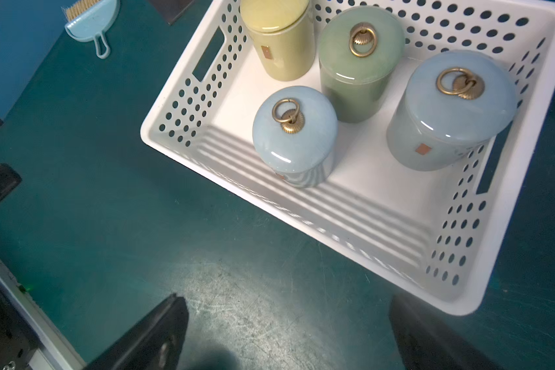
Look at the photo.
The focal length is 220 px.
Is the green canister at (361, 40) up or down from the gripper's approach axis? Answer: up
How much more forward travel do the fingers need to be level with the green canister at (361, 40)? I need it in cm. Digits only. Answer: 17.5
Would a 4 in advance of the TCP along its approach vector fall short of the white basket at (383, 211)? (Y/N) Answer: Y
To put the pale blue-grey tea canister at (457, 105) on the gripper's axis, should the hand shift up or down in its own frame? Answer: up
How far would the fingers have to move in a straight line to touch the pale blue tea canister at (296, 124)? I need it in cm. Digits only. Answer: 14.4
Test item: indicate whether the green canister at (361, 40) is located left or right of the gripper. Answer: right
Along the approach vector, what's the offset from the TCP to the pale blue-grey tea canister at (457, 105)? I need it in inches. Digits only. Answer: 5.0
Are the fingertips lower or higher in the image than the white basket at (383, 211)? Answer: lower
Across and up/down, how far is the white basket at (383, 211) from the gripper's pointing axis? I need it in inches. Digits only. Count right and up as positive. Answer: +4.3, -2.0
